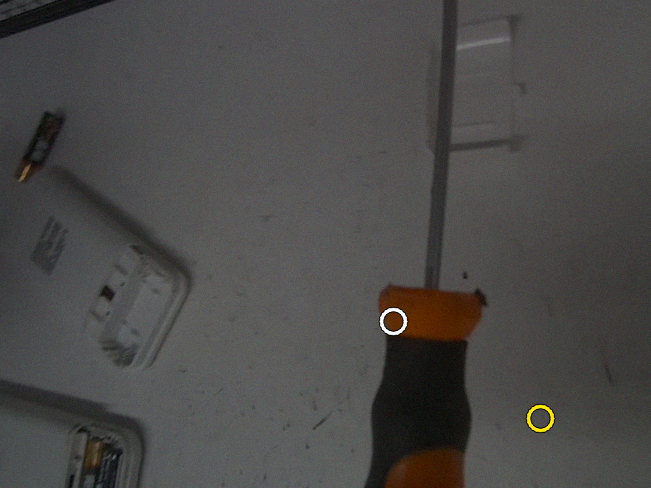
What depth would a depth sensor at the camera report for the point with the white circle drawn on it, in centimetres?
It's about 8.5 cm away.

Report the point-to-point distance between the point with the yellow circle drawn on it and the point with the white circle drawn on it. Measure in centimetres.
About 11.9 cm, straight-line.

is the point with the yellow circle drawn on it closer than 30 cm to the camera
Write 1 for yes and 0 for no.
1

